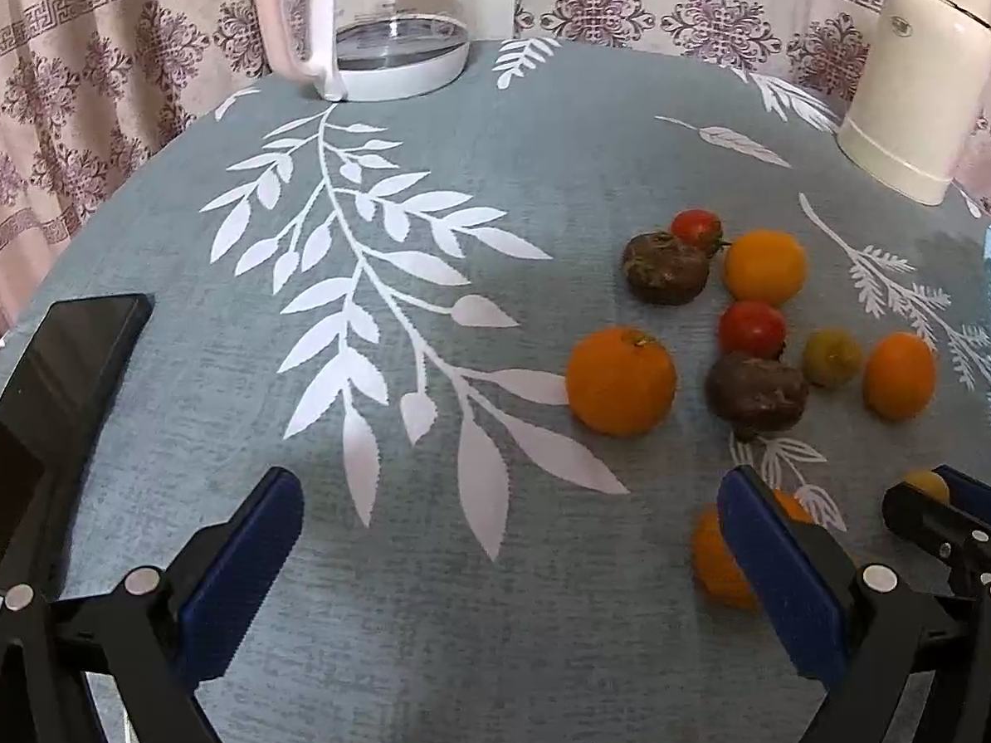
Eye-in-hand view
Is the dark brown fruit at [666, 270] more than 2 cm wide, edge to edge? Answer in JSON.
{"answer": true}
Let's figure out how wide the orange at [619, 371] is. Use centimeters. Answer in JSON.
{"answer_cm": 4.0}
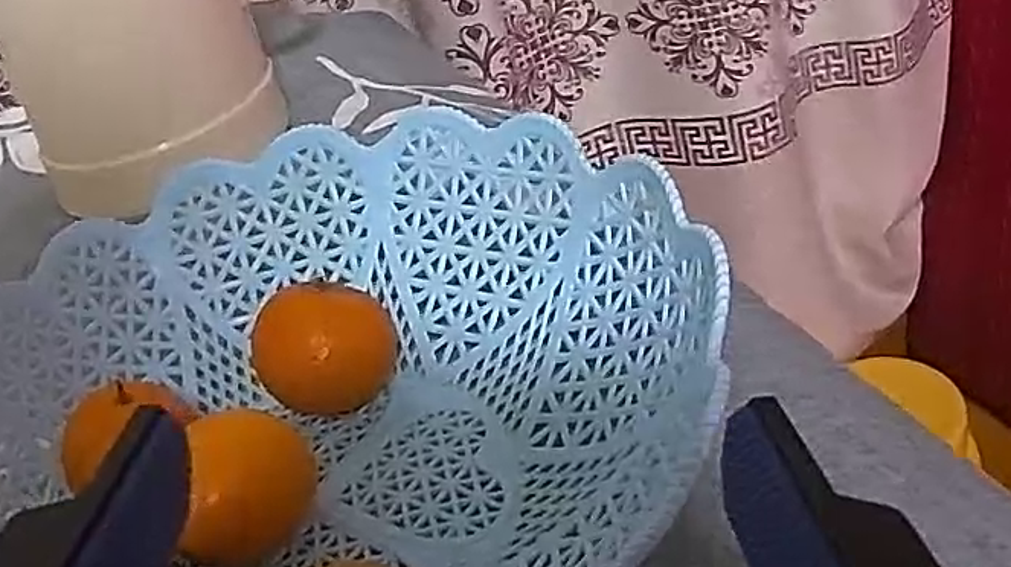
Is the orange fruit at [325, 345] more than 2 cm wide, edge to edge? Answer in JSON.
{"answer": true}
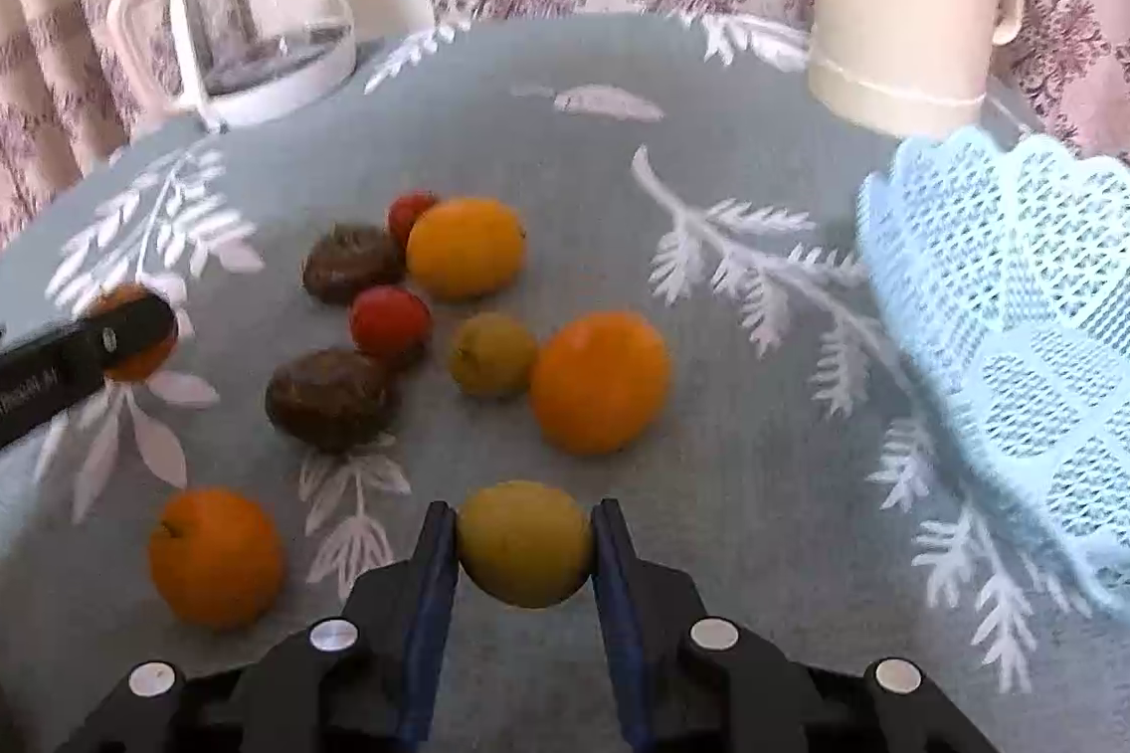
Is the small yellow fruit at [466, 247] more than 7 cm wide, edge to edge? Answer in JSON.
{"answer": false}
